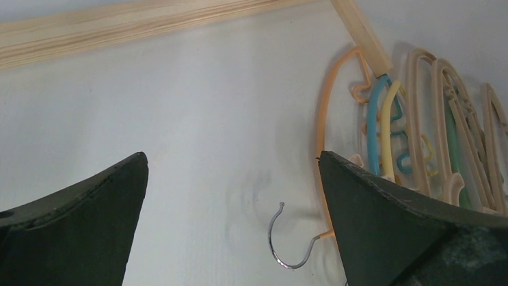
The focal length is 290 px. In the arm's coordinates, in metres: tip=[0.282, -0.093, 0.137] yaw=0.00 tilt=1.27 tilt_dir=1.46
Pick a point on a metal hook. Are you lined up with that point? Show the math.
Metal hook: pixel (286, 265)
Going straight down, the gripper lands at: (185, 193)
Offset right in the picture ~ 0.087 m
Offset up in the picture ~ -0.061 m
Picture right, in the arm's axes = (cos(yaw), sin(yaw)) = (cos(0.00), sin(0.00)) = (1.000, 0.000)
Picture up, in the arm's axes = (-sin(yaw), cos(yaw)) = (0.000, 1.000)
Move = offset right * picture right + offset up * picture up = 0.087 * (1.000, 0.000) + (-0.061) * (0.000, 1.000) = (0.087, -0.061) m
New position = tip + move = (0.282, -0.093) + (0.087, -0.061) = (0.369, -0.154) m
Length of the move = sqrt(0.087**2 + (-0.061)**2) = 0.106 m
Lined up (within 0.02 m)? 0.106 >= 0.02, so no
